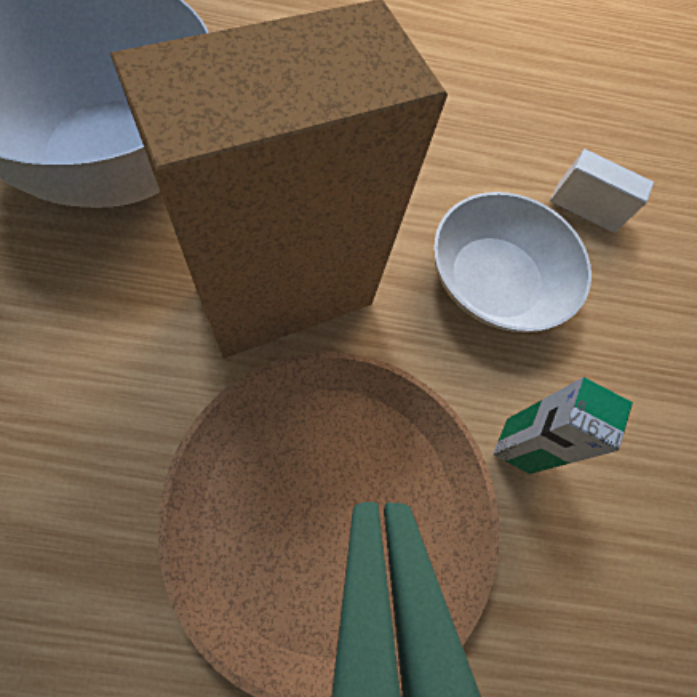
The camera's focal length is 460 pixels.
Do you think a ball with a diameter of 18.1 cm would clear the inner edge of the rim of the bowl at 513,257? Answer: no
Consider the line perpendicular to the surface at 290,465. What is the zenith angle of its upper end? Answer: 0 degrees
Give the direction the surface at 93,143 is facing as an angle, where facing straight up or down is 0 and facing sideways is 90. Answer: 0 degrees
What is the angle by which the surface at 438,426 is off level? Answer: 34 degrees
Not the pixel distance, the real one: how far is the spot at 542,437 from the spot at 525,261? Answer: 14.6 cm
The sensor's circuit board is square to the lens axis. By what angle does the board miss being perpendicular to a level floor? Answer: 66 degrees
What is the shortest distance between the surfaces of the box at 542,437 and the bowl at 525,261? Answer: 4.6 cm
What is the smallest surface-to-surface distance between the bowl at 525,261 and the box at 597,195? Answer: 3.5 cm
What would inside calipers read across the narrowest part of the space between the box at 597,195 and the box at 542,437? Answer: 17.1 cm
